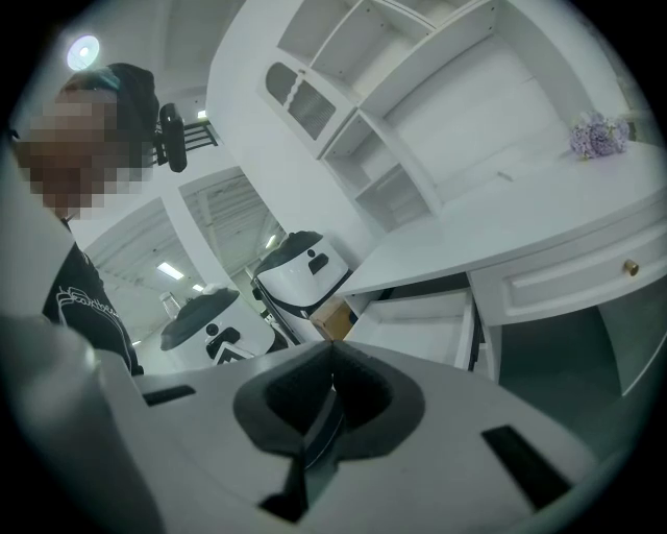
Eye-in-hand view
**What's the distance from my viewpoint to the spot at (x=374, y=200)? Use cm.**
76.7 cm.

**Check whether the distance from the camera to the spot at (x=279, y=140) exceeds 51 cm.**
Yes.

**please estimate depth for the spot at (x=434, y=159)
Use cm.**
55.5 cm.

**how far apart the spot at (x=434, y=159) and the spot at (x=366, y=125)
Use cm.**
33.7 cm.

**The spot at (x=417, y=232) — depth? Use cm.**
51.5 cm.

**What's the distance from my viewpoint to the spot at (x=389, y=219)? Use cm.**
79.3 cm.

